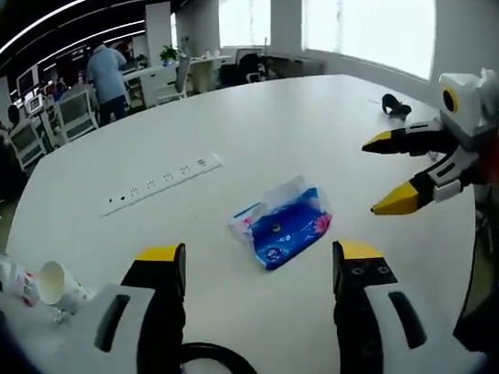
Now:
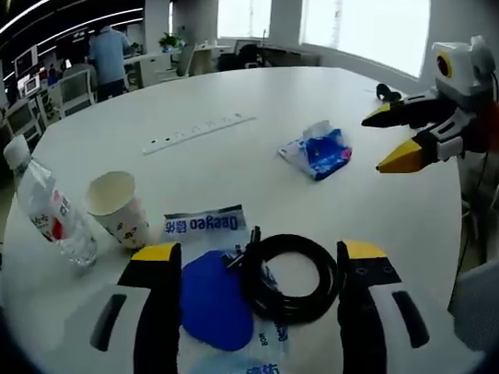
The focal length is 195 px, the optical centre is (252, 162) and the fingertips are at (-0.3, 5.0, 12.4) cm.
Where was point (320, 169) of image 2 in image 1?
[275, 256]
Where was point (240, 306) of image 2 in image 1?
out of view
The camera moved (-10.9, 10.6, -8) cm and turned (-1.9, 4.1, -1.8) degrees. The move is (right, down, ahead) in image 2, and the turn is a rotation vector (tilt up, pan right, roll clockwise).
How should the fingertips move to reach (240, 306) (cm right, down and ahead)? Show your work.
Same point in image 1: out of view, so can't triangulate
Estimated depth ≈ 14.8 cm
Right of the camera ≈ -1.1 cm
Down from the camera ≈ 13.6 cm
From the fingertips = (right, down, depth) - fingertips = (-1.1, 13.6, 14.8) - (-0.3, 5.0, 12.4) = (-0.8, 8.6, 2.4) cm
Between the fingers? no
